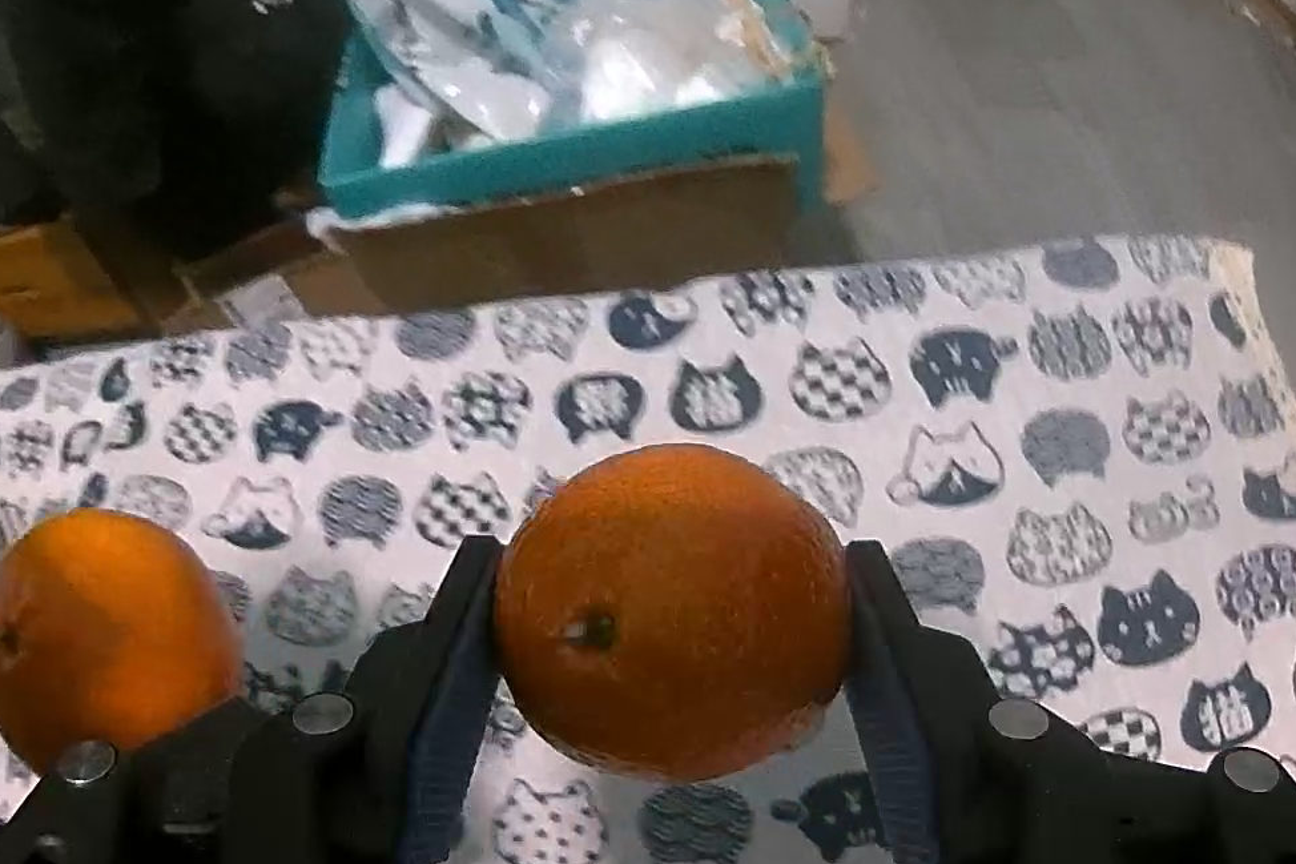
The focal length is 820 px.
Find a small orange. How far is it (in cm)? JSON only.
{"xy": [672, 615], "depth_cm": 9.0}
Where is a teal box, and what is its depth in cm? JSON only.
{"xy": [783, 117], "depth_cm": 52.6}
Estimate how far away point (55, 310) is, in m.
0.872
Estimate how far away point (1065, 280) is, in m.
0.348
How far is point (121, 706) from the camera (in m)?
0.119
